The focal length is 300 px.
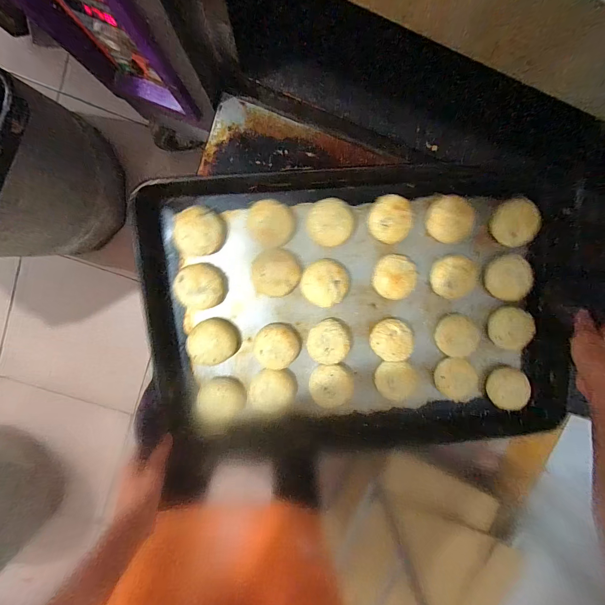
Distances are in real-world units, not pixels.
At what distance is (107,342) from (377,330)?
100.0 cm

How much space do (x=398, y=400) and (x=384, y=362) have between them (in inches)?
2.64

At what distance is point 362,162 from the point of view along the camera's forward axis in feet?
1.461

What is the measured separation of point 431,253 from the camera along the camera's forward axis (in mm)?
457

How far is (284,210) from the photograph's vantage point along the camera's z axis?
41.6cm

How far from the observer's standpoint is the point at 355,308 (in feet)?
1.535

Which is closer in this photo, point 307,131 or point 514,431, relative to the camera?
point 307,131

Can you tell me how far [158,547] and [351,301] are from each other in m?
0.489

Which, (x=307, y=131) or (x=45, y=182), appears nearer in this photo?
(x=307, y=131)

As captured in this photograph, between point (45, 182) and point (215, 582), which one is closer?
point (215, 582)

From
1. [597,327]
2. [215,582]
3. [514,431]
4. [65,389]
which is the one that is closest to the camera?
[597,327]

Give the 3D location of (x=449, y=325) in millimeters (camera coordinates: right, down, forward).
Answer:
(225, 36, 466)

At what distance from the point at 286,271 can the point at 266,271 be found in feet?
0.092

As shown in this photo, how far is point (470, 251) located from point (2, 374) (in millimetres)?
1276

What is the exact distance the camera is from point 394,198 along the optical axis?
420 mm

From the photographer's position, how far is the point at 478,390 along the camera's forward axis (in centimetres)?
49.8

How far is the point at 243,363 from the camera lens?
0.460 meters

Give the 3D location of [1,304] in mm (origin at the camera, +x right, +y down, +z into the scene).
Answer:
(-830, 4, 837)

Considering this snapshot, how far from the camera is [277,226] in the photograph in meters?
0.410

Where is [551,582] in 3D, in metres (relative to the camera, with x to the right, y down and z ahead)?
(0.645, 0.727, 0.788)

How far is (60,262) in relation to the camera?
2.904 ft

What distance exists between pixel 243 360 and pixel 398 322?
238 mm

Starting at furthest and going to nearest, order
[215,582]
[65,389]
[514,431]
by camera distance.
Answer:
[65,389] > [514,431] > [215,582]
